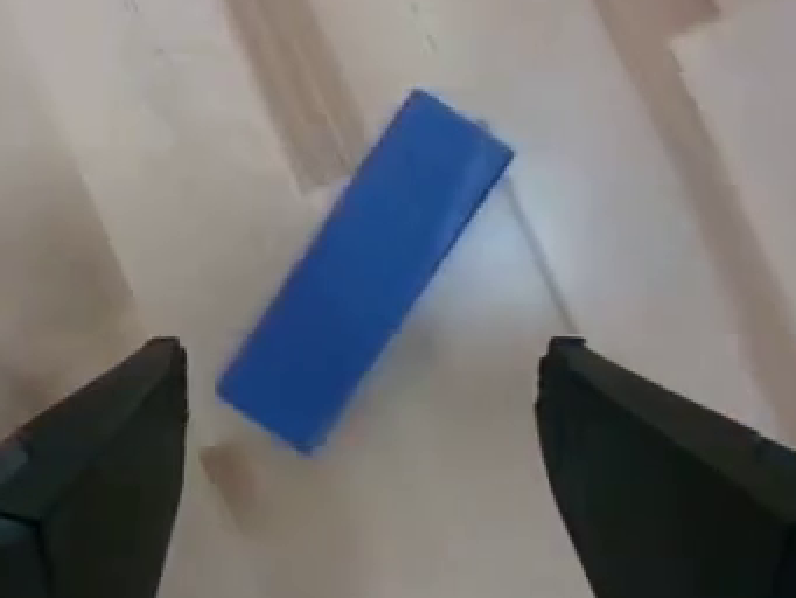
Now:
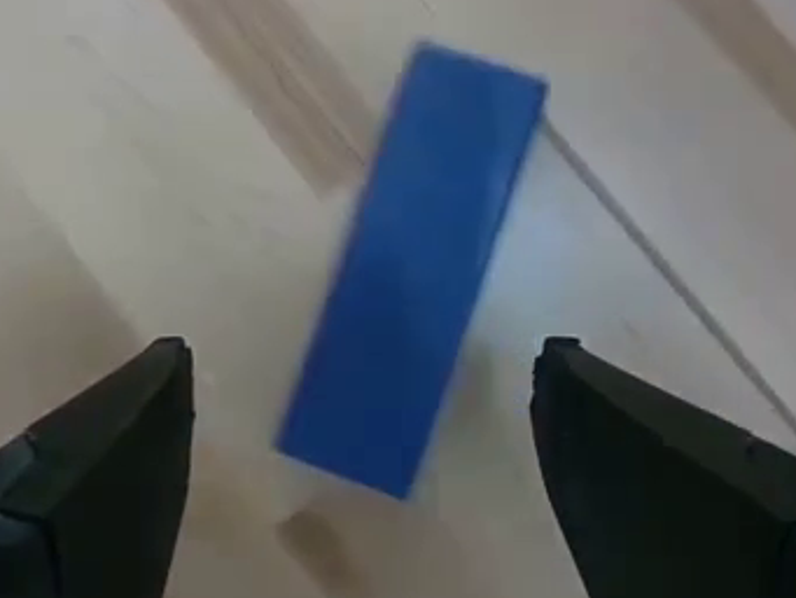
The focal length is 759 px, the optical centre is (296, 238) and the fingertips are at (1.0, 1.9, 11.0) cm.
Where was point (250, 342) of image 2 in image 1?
[214, 289]
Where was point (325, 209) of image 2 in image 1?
[304, 201]
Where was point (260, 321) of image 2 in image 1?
[227, 272]
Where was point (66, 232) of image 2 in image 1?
[78, 159]
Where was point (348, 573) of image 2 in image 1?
[254, 502]
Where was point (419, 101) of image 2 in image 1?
[402, 138]
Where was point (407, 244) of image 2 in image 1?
[364, 251]
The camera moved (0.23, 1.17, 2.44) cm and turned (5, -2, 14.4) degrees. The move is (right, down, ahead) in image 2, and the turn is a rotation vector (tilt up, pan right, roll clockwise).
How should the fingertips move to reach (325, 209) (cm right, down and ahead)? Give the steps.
Match in image 1: (304, 201)
Lens distortion: small
Without the rotation = (304, 201) rotated by (-5, 2, -14.4) degrees = (329, 262)
Shift in y = 262 − 209 = 53 px
Pixels from centre = 262 − 238 = 24 px
Depth = (focal length × move down − pixels from centre × move ahead) ÷ shift = (759 × 1.17 − 24 × 2.44) ÷ 53 = (888.03 − 58.56) ÷ 53 = 829.47 ÷ 53 = 15.7 cm
Right of the camera = (x − centre x) × depth ÷ focal length = (325 − 296) × 15.7 ÷ 759 = 0.6 cm
Down from the camera = (y − centre y) × depth ÷ focal length = (209 − 238) × 15.7 ÷ 759 = -0.6 cm
Offset = (right, down, depth) − fingertips = (0.6, -0.6, 15.7) − (1.0, 1.9, 11.0) = (-0.4, -2.5, 4.7) cm
Between the fingers? no
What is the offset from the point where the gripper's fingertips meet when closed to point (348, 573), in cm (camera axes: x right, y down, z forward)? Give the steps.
Match in image 1: (254, 502)
Lens distortion: small
Without the rotation = (254, 502) rotated by (-5, 2, -14.4) degrees = (357, 577)
Shift in x = 357 − 348 = 9 px, too small to triangulate
Depth ≈ 14.0 cm
Right of the camera = (x − centre x) × depth ÷ focal length = (348 − 296) × 14.0 ÷ 759 = 1.0 cm
Down from the camera = (y − centre y) × depth ÷ focal length = (573 − 238) × 14.0 ÷ 759 = 6.2 cm
Offset = (right, down, depth) − fingertips = (1.0, 6.2, 14.0) − (1.0, 1.9, 11.0) = (0.0, 4.3, 3.0) cm
Between the fingers? no
